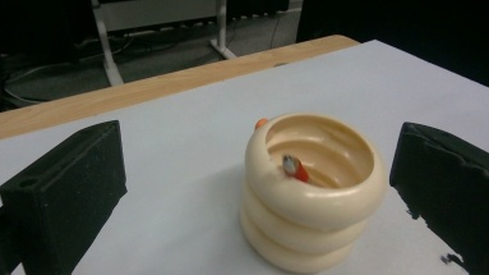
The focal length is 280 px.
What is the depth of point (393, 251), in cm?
24.5
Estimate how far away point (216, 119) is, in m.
0.38
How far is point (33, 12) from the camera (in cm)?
135.2
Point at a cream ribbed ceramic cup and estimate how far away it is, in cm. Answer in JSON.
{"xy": [303, 219], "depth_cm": 17.6}
